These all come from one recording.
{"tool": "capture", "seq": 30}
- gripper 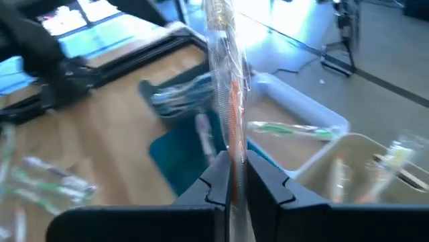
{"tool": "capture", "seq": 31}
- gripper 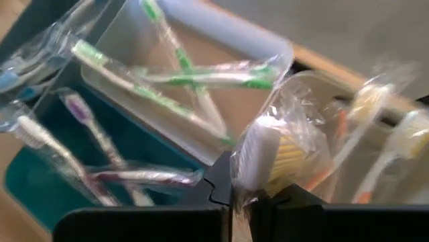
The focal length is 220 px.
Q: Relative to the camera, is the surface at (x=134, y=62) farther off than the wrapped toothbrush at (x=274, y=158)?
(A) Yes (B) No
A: (A)
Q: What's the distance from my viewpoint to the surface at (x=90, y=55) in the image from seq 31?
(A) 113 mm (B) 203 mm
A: (B)
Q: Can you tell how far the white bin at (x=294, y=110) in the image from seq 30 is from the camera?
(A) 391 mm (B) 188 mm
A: (A)
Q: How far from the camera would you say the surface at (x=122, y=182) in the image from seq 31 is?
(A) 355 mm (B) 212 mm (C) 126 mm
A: (B)
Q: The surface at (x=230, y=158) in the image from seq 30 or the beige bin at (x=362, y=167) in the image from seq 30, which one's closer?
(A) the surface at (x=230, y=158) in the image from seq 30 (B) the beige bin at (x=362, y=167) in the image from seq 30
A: (A)
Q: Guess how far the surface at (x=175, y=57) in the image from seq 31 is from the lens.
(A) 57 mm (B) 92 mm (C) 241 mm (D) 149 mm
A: (C)
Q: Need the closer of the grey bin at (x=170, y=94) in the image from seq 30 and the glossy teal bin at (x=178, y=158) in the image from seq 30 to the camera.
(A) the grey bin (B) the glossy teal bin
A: (B)
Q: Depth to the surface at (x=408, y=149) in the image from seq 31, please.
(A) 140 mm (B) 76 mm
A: (A)
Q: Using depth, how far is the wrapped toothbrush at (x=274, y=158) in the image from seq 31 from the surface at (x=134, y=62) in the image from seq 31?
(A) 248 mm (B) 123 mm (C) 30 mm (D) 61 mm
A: (A)
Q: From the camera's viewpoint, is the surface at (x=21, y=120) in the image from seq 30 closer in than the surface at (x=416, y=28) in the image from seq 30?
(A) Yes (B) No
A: (A)
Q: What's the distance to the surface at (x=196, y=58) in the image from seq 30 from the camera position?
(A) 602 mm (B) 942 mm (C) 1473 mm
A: (A)
